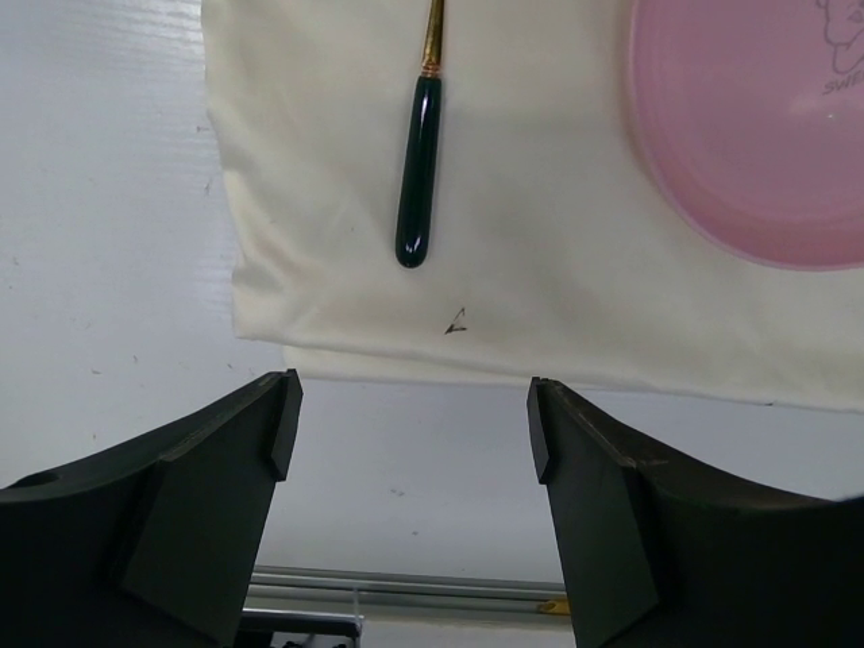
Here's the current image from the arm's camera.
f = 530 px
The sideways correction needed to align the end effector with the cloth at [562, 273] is 3 inches to the right.
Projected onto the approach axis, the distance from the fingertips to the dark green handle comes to 5 inches.
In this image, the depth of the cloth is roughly 10 inches.
